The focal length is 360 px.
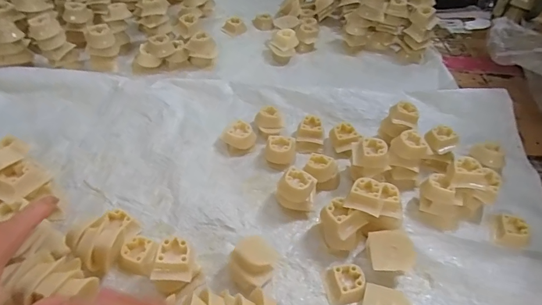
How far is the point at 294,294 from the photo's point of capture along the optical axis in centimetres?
37.0

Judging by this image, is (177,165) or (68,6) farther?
(68,6)

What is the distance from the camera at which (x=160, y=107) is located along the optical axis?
0.551 metres

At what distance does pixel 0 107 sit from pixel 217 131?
1.086ft

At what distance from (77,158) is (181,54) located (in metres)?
0.253

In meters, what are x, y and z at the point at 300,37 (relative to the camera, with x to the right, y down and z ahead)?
(0.056, -0.217, 0.684)

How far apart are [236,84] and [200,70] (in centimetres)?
9.6

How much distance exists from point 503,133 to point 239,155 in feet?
1.285

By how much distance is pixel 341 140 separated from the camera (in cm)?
50.0

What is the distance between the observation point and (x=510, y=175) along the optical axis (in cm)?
50.9

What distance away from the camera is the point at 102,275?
36.5 cm

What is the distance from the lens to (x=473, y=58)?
0.711 metres

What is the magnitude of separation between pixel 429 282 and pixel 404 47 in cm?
48.6

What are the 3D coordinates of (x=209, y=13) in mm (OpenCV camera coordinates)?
(-136, -307, 800)

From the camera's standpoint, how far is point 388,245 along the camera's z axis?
379mm

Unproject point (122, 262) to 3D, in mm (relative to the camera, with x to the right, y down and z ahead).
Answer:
(-155, 115, 377)

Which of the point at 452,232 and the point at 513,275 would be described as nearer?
the point at 513,275

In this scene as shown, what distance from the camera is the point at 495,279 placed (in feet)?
1.256

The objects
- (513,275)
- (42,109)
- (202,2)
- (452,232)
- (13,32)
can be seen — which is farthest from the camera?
(202,2)

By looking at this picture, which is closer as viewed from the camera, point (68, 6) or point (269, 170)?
point (269, 170)

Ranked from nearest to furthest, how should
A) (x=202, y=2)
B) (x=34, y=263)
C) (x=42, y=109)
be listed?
(x=34, y=263)
(x=42, y=109)
(x=202, y=2)

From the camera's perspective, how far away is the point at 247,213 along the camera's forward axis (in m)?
0.436

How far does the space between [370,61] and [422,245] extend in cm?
39.7
